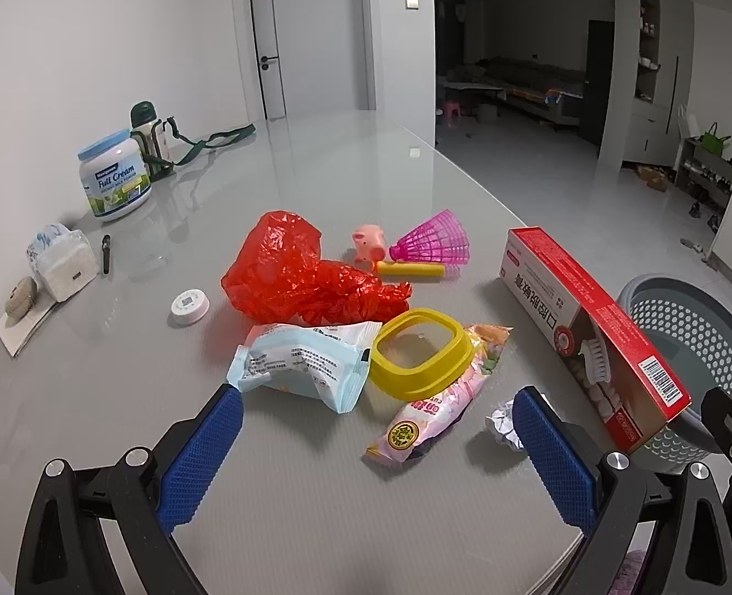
* **d(the surface at (567,368), the surface at (652,240)):** 92 inches.
* **the surface at (567,368) z-depth:** 9 inches.
* **sensor-to-surface at (523,184) distance:** 87 inches.
* **depth to the surface at (480,556):** 5 inches.
